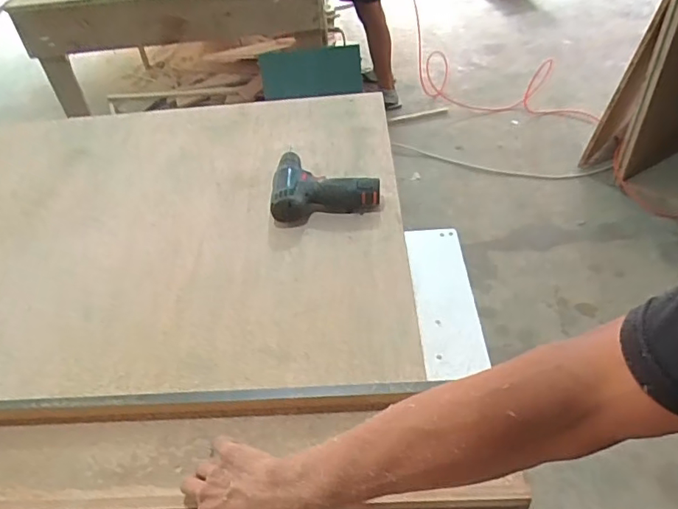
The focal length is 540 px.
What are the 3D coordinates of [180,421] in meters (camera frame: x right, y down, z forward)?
(-0.192, 0.202, 0.649)

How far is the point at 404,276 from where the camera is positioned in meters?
0.80

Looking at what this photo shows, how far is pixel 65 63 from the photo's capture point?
1.97 meters

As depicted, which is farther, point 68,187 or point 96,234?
point 68,187

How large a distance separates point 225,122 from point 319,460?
887 mm

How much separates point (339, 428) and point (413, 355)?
0.15 meters

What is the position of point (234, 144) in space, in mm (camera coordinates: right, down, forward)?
(-213, -223, 1098)

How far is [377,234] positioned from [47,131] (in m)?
0.77

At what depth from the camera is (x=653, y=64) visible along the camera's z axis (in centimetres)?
181.1

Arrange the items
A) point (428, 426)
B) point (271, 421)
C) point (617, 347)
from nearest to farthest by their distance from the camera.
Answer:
1. point (617, 347)
2. point (428, 426)
3. point (271, 421)

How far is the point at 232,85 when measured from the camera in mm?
2532

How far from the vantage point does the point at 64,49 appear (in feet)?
6.29

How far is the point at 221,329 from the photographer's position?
77.7cm

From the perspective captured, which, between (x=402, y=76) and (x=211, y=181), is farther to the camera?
(x=402, y=76)

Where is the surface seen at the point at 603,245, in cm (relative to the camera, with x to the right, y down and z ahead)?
(90.3, -3.2, 186.3)

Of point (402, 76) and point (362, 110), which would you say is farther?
point (402, 76)

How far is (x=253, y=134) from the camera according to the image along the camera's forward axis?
1119 millimetres

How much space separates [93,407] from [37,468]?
0.09 metres

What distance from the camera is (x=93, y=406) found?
2.142ft

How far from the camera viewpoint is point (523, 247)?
1.94 m

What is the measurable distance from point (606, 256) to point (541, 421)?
1.68m

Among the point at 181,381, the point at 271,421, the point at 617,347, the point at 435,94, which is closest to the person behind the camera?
the point at 617,347

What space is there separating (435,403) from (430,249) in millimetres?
493
